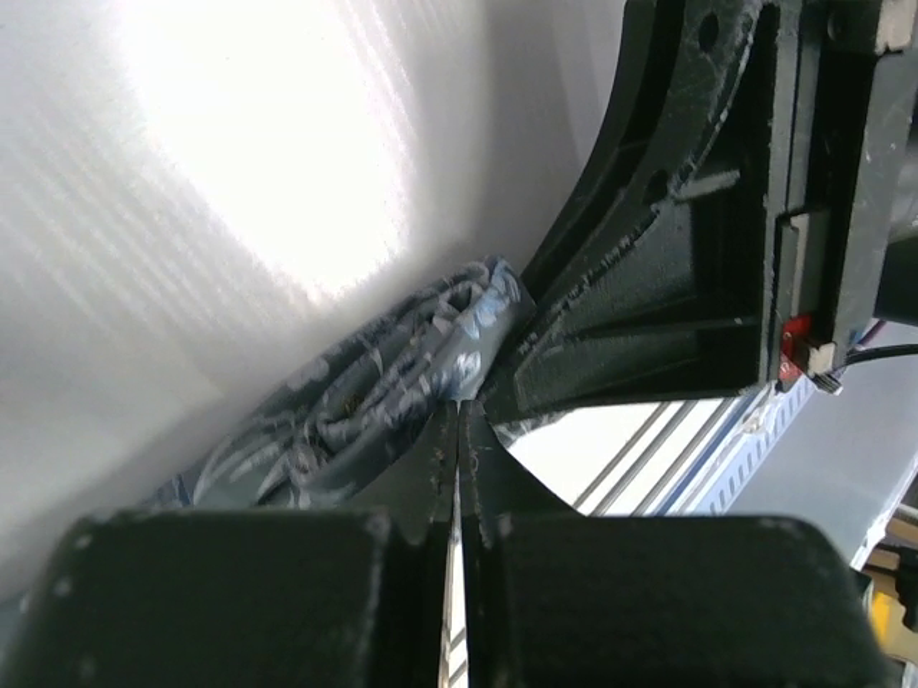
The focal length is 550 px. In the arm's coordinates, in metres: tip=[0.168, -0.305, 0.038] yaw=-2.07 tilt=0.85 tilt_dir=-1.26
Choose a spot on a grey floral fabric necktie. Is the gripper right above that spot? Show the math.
Grey floral fabric necktie: pixel (352, 412)
Where the gripper would land: (403, 380)
Error right in the picture ≈ -0.028 m
Error up in the picture ≈ 0.004 m
Picture right, in the arm's axes = (cos(yaw), sin(yaw)) = (cos(-2.07), sin(-2.07)) = (-0.479, -0.878)
Picture up, in the arm's axes = (-sin(yaw), cos(yaw)) = (0.878, -0.479)
Move = error right × picture right + error up × picture up = -0.028 × (-0.479, -0.878) + 0.004 × (0.878, -0.479) = (0.017, 0.023) m
New position = tip + move = (0.168, -0.305) + (0.017, 0.023) = (0.185, -0.282) m
Distance to move = √(0.017² + 0.023²) = 0.029 m
Lined up (within 0.02 m)? 0.029 ≥ 0.02, so no
